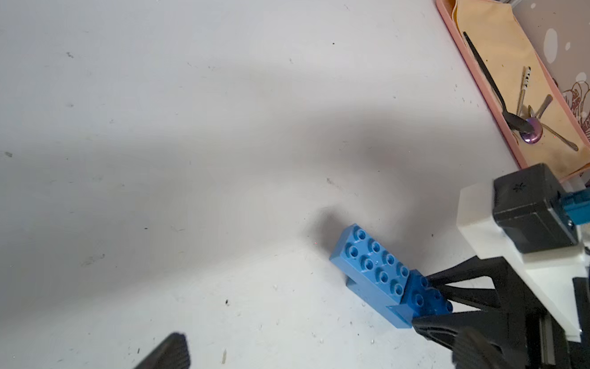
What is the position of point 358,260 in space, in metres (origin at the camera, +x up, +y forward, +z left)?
(-0.056, 0.236, -0.051)

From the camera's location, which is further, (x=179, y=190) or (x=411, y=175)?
(x=411, y=175)

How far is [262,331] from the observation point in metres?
0.233

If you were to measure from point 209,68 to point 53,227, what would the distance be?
0.174 m

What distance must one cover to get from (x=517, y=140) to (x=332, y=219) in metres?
0.380

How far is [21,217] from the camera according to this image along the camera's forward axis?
8.09 inches

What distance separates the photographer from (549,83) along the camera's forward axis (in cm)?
58.5

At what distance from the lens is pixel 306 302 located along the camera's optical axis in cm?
25.3

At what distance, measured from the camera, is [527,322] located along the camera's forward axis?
0.173 meters

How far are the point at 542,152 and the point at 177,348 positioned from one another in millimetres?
616

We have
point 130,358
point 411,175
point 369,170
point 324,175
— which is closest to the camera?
point 130,358

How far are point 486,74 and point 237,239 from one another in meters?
0.507

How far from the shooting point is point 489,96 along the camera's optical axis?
1.550 feet

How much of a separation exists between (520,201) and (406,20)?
0.433 metres

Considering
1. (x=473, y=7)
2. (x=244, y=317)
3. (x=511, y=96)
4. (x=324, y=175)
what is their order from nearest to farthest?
(x=244, y=317)
(x=324, y=175)
(x=511, y=96)
(x=473, y=7)

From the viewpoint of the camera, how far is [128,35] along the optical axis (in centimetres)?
27.6

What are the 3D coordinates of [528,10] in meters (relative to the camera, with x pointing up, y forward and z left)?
(0.367, 0.618, -0.526)

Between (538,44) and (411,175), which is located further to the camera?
(538,44)

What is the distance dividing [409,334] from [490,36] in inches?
22.51

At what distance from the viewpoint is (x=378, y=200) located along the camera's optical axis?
31.8cm

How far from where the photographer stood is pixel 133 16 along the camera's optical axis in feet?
0.932

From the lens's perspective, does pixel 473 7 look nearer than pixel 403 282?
No

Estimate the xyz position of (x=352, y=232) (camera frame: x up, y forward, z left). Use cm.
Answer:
(-3.6, 24.2, -4.8)
